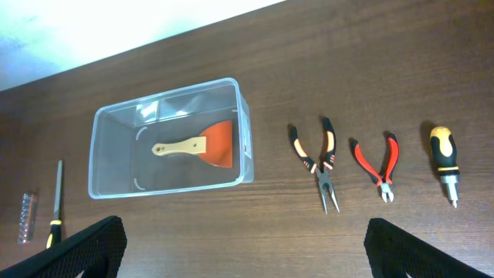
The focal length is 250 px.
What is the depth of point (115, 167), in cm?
53.3
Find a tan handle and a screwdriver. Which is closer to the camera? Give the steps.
Tan handle: pixel (193, 146), depth ≈ 51.6 cm
Screwdriver: pixel (443, 146), depth ≈ 37.1 cm
Compare the depths: 37.1 < 51.6
Closer: screwdriver
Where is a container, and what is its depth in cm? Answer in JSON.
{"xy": [165, 118], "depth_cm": 57.1}
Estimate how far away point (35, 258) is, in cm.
6.2
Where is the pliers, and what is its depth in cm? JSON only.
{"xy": [328, 157], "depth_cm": 43.1}
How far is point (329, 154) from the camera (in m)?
0.432
